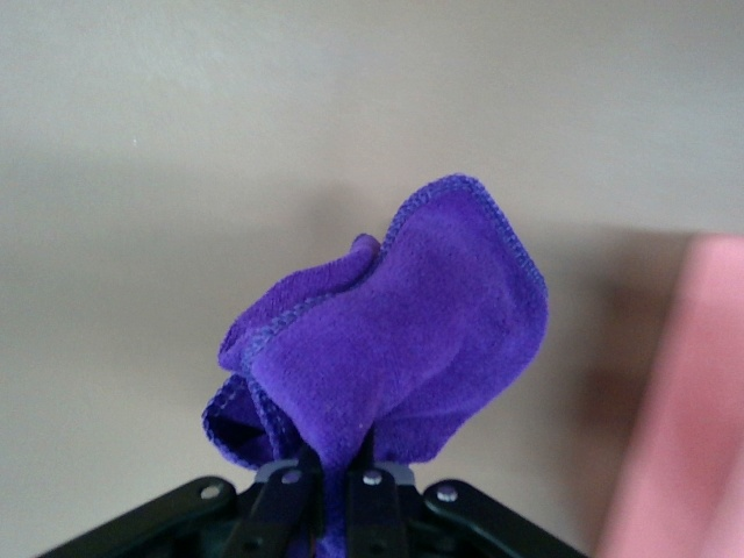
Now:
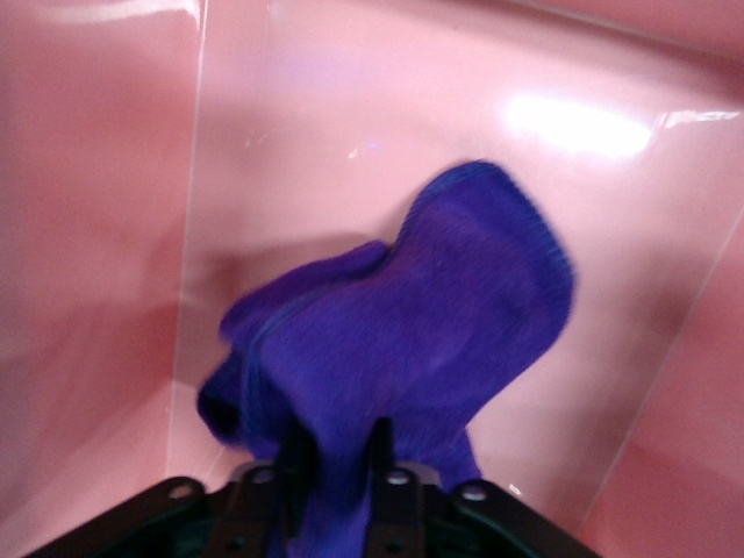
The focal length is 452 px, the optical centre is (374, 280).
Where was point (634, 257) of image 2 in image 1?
out of view
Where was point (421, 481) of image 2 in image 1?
on the gripper
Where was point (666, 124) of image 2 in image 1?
out of view
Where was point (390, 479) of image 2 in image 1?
on the gripper
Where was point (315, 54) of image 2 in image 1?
out of view
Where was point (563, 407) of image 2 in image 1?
out of view
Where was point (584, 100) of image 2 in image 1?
out of view
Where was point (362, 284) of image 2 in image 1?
moved
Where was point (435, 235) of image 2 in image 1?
moved
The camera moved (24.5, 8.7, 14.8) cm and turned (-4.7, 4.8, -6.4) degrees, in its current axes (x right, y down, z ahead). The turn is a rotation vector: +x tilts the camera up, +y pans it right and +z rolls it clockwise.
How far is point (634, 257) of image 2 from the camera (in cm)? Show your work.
Match in image 1: out of view, so can't triangulate
Estimated depth ≈ 18.7 cm
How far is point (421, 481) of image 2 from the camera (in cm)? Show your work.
Match in image 1: it moves with the camera, so can't triangulate
Estimated depth ≈ 11.8 cm
